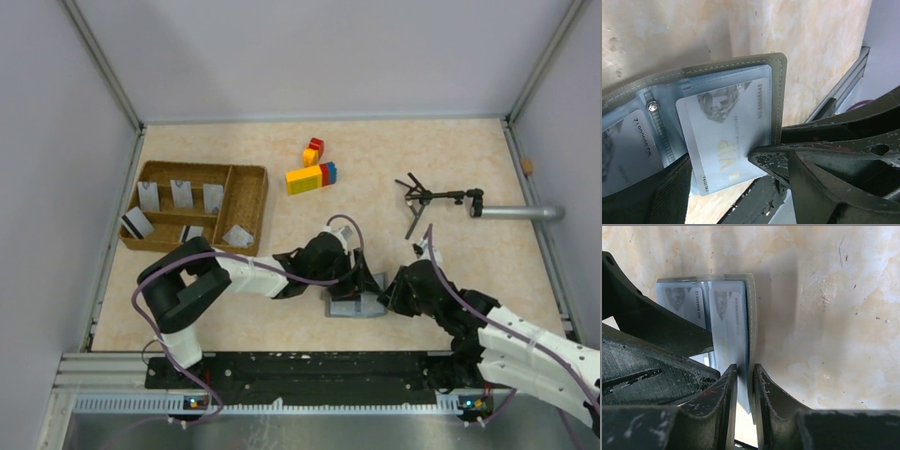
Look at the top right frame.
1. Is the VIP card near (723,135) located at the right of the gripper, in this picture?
no
